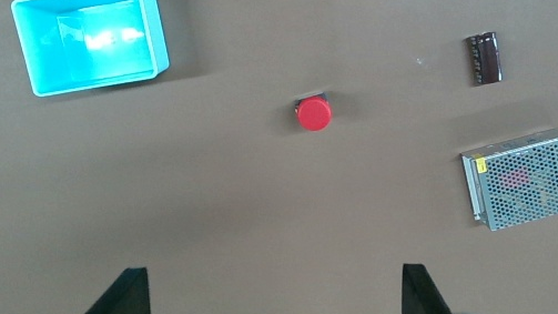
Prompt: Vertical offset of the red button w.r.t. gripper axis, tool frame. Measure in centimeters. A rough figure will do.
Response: Up by 4 cm

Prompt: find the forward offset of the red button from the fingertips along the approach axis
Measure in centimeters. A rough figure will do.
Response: Approx. 33 cm

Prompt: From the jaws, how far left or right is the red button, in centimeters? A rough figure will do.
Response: Right by 2 cm

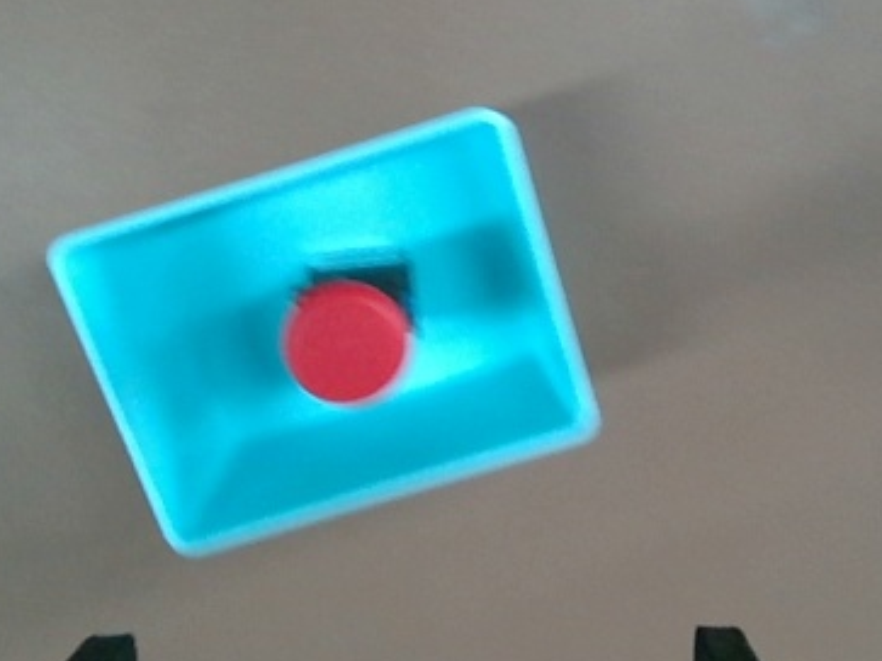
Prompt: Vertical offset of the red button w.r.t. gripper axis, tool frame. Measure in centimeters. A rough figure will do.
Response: Up by 4 cm

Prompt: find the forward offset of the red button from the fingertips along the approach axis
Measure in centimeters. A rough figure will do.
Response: Approx. 12 cm

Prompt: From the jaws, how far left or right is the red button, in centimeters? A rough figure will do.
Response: Left by 3 cm

